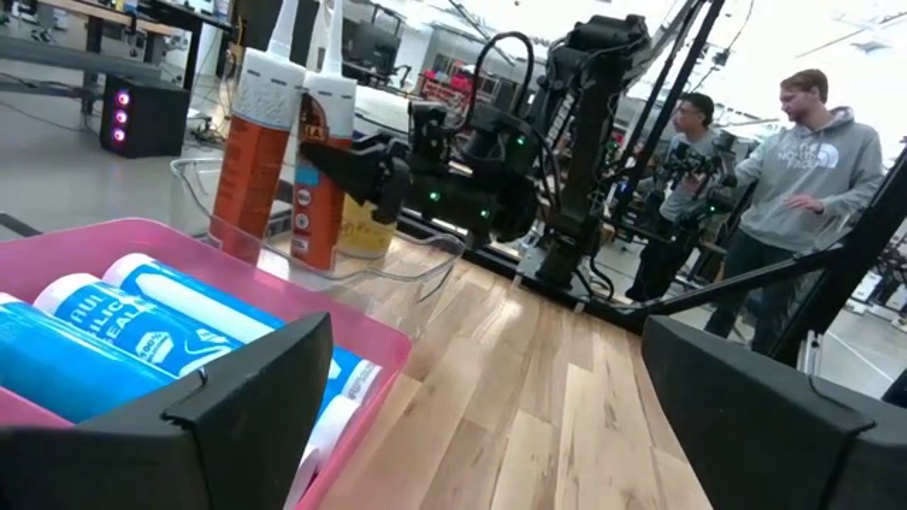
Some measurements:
[request] what sideways move puts the gripper in line with the pink tray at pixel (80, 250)? A rough figure will do.
[reply] 285 mm to the left.
[request] Checking alignment with the blue-and-white silicone tube at pixel (159, 335): does the arm go left or right?
[reply] Left.
